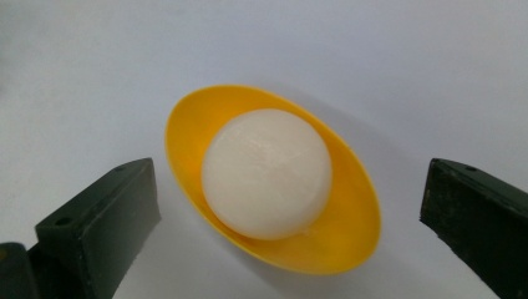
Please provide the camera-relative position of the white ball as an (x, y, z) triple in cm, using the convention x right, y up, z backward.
(0.2, -0.8, -12.9)
